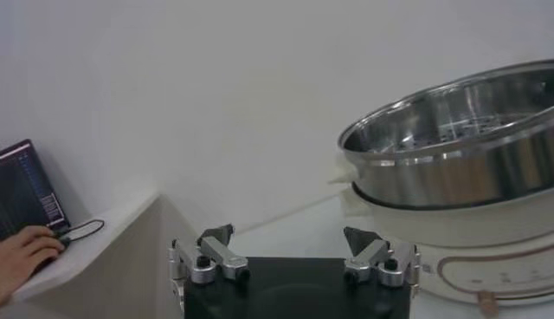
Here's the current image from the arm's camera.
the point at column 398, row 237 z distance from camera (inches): 15
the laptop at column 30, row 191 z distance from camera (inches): 28
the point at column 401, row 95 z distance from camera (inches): 27
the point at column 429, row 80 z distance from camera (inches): 27
